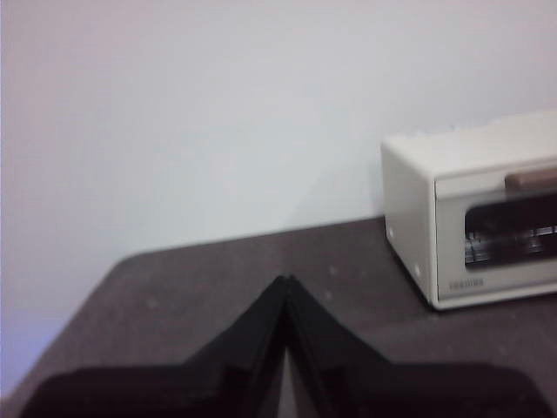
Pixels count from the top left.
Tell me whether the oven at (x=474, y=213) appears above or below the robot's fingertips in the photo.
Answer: above
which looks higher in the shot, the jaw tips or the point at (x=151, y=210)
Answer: the point at (x=151, y=210)
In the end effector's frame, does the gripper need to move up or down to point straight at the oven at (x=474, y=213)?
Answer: down
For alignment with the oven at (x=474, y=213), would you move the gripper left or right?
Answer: right
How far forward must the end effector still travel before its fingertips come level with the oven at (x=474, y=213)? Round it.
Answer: approximately 31cm
